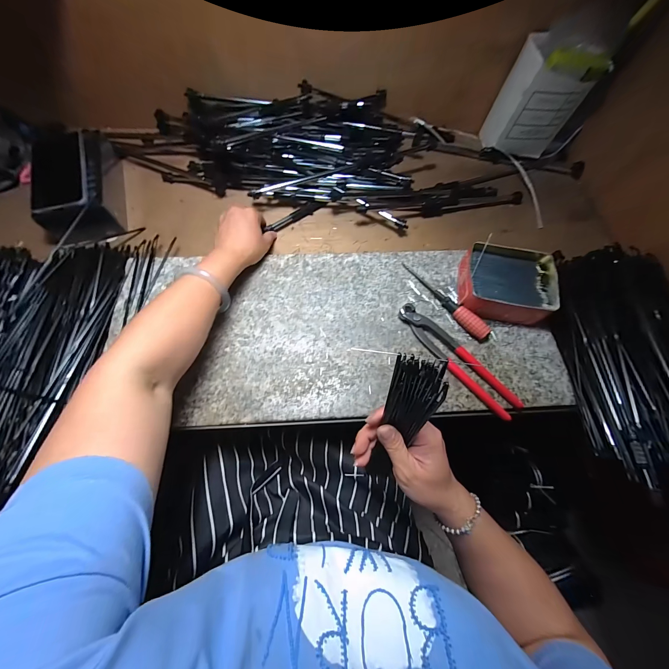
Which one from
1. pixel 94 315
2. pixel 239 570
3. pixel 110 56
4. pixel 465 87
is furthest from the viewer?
pixel 465 87

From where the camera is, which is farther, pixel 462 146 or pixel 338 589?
pixel 462 146

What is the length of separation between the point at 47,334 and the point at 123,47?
1.567 feet

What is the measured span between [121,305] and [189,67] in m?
0.438

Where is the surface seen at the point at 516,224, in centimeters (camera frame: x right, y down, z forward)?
(34.7, -20.9, 54.3)

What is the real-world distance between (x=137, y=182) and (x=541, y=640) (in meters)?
0.838

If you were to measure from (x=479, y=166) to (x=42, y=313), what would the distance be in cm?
78.3

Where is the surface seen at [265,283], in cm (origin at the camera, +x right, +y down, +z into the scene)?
(-10.5, -7.9, 43.9)

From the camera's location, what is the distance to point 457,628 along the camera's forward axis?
0.700 feet

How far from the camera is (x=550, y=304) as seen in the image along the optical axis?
39.9 centimetres

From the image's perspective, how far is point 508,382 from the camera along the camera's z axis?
39.3 cm

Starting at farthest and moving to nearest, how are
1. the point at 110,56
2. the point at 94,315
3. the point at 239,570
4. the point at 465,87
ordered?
the point at 465,87 → the point at 110,56 → the point at 94,315 → the point at 239,570

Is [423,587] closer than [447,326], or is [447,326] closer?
[423,587]

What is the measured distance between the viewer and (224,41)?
1.576 feet

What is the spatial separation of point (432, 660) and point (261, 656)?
0.120 metres

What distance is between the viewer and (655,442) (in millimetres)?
335

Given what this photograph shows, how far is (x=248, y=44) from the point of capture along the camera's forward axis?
1.597ft

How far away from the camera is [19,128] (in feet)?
1.730

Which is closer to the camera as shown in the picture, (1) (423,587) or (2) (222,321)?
(1) (423,587)

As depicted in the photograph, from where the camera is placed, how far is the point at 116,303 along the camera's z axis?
419 millimetres

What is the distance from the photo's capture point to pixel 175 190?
53.2 centimetres

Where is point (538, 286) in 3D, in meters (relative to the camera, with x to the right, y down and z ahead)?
(0.302, -0.070, 0.423)

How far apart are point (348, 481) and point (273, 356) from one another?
24.3cm
